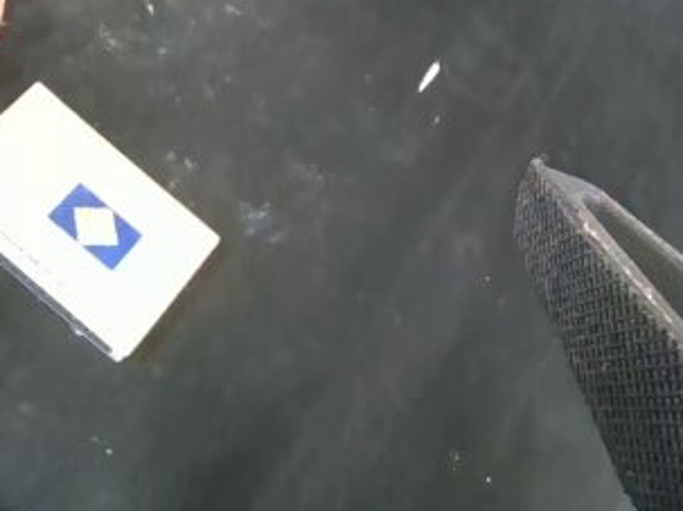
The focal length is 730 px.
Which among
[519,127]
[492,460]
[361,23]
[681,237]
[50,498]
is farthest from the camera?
[681,237]

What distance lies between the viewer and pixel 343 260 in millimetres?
333

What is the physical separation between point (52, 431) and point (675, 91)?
0.400 metres

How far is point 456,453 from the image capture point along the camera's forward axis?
0.334 m

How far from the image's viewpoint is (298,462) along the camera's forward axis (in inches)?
11.69

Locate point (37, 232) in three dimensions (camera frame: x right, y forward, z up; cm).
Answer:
(-11.2, 25.3, 0.8)

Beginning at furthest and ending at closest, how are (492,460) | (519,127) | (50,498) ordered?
1. (519,127)
2. (492,460)
3. (50,498)

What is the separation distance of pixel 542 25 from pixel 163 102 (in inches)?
9.14

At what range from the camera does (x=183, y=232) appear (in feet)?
0.923

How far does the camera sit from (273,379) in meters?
0.302

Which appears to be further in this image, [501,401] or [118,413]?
[501,401]

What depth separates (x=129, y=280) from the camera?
0.873 feet

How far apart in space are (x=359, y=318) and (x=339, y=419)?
0.045 metres

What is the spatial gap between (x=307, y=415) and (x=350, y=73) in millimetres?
167

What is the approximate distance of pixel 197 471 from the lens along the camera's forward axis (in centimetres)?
27.6

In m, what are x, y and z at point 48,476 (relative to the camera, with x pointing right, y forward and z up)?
(-0.105, 0.249, -0.080)

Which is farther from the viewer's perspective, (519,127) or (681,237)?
(681,237)

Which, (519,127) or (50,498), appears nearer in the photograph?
(50,498)

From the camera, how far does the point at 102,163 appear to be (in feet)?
0.894

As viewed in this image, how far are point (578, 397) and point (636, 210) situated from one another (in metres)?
0.113

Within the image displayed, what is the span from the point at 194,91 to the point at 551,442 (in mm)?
227

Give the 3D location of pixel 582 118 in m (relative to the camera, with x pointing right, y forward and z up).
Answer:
(0.127, 0.427, 0.075)

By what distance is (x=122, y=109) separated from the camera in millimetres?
300
